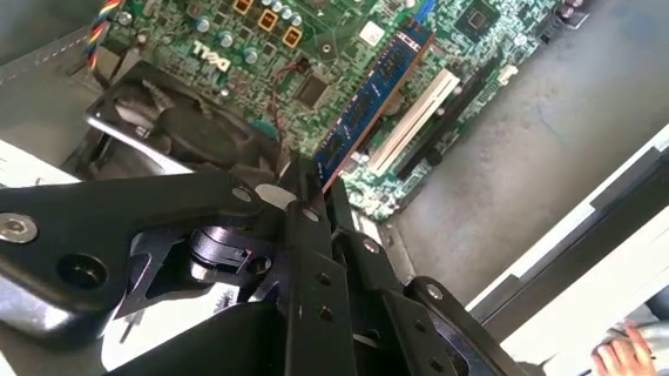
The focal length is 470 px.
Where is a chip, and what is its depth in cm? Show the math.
Position in the image: (479, 18)
Endpoints: (466, 10), (489, 29)
Size in the image = √((489 - 466)² + (29 - 10)²) = 30 px
True size ≈ 2.0 cm
Depth = focal length × true size / size in the image = 470 × 2.0 / 30 = 31.3 cm
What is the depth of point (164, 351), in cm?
7.0
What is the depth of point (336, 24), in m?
0.300
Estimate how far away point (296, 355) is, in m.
0.070
